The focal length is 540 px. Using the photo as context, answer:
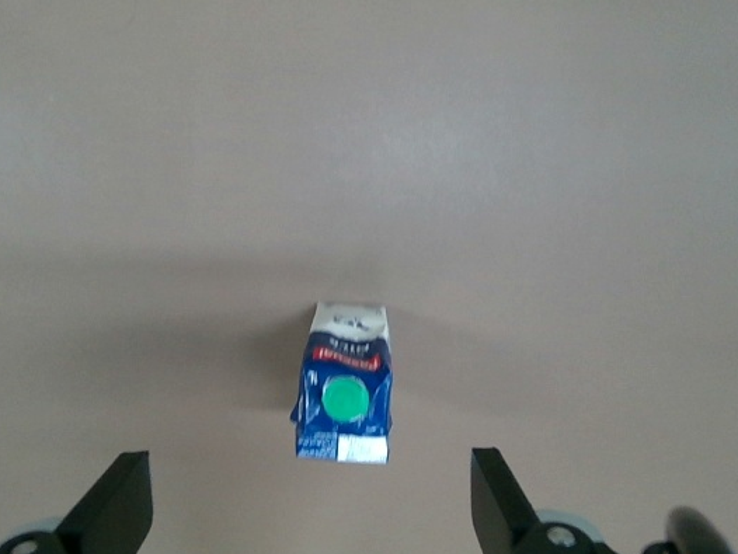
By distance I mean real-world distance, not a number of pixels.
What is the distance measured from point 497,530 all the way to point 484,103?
20.45 inches

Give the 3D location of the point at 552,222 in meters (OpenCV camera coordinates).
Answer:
(0.199, -0.060, 0.598)

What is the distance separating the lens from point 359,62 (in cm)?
56.5

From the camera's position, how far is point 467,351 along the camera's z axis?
0.61 meters

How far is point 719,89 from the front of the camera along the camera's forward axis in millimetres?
585

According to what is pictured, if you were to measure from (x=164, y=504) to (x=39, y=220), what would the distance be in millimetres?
352

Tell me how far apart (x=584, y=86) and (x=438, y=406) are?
15.09 inches

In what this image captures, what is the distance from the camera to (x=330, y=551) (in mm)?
645

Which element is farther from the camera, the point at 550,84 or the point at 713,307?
the point at 713,307

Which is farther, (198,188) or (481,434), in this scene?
(481,434)

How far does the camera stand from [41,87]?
0.55 m

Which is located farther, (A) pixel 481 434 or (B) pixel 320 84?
(A) pixel 481 434

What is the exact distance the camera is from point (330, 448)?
413mm

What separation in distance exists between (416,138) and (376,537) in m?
0.46

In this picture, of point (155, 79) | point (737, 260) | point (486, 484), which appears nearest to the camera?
point (486, 484)

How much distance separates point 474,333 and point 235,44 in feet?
1.33

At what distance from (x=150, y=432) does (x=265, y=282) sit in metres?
0.22

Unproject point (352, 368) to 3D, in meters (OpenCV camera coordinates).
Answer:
(-0.013, 0.071, 0.424)

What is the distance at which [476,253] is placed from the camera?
600mm

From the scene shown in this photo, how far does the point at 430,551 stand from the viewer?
650mm

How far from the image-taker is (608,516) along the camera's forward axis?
2.141ft

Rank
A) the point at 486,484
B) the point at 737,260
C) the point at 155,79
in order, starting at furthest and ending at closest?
the point at 737,260
the point at 155,79
the point at 486,484

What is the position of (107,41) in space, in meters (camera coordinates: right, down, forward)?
(-0.276, -0.248, 0.550)
